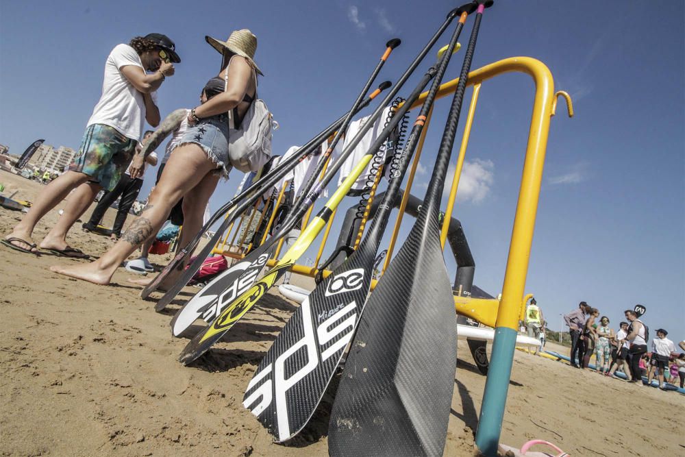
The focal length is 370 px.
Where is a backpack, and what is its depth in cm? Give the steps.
Position in the image: (250, 135)
Opposite edges: (250, 170), (253, 70)
Apparent span = √((253 − 250)² + (170 − 70)²) = 100 px
Actual span ≈ 46.1 cm
Depth = focal length × actual span ÷ apparent span = 370 × 46.1 ÷ 100 = 170.6 cm
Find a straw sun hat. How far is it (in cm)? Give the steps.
Position in the image: (238, 45)
Opposite edges: (205, 36), (255, 51)
Apparent span = √((255 − 205)² + (51 − 36)²) = 52 px
Actual span ≈ 25.0 cm
Depth = focal length × actual span ÷ apparent span = 370 × 25.0 ÷ 52 = 177.9 cm
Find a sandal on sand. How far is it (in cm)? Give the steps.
Position in the image: (69, 253)
Opposite edges: (45, 249), (90, 256)
Apparent span = √((90 − 45)² + (256 − 249)²) = 46 px
Actual span ≈ 23.1 cm
Depth = focal length × actual span ÷ apparent span = 370 × 23.1 ÷ 46 = 185.8 cm
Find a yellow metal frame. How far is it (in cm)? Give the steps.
Position in the image: (527, 190)
Opposite edges: (466, 314), (525, 57)
Apparent span = √((525 − 466)² + (314 − 57)²) = 264 px
Actual span ≈ 81.4 cm
Depth = focal length × actual span ÷ apparent span = 370 × 81.4 ÷ 264 = 114.1 cm
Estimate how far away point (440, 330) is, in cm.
89.3
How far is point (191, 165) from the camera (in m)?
1.556
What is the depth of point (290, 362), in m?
0.934
